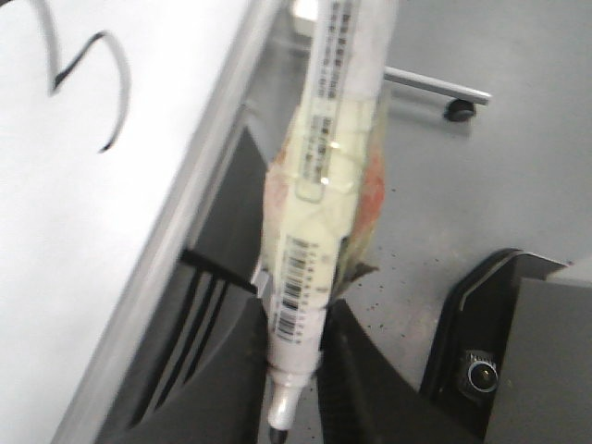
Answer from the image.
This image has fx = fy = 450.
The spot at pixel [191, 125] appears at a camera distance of 9.7 in.
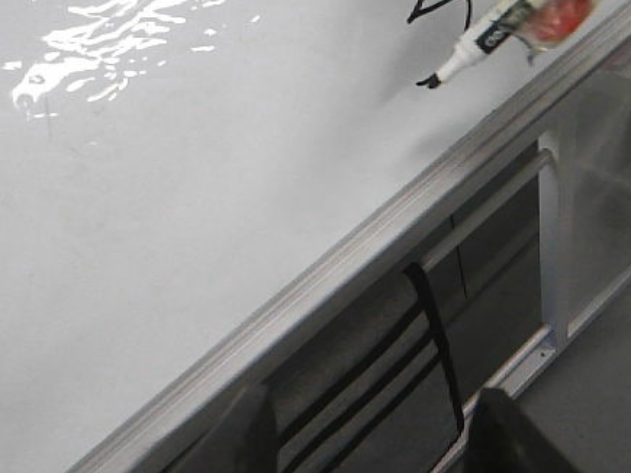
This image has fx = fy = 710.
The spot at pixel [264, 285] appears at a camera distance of 13.7 in.
